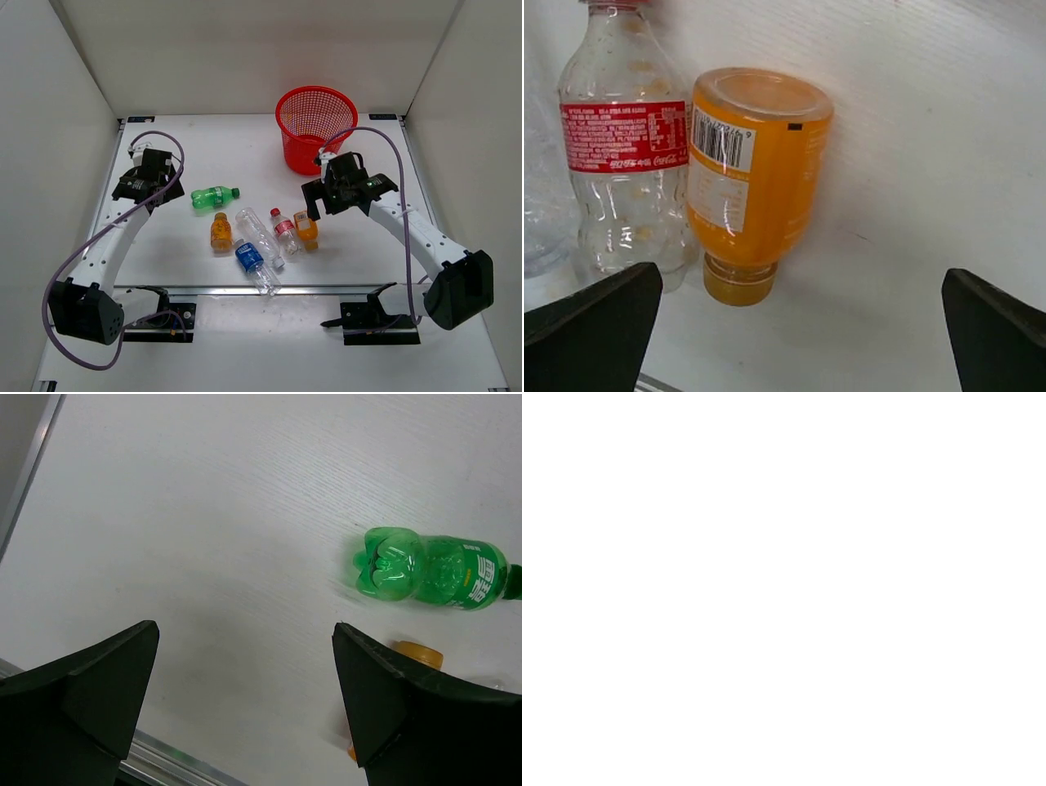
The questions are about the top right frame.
**The distance from the gripper fingertips to the red-label bottle at (621, 145) is what? Reply in plain English.**
It measures 4.6 inches.

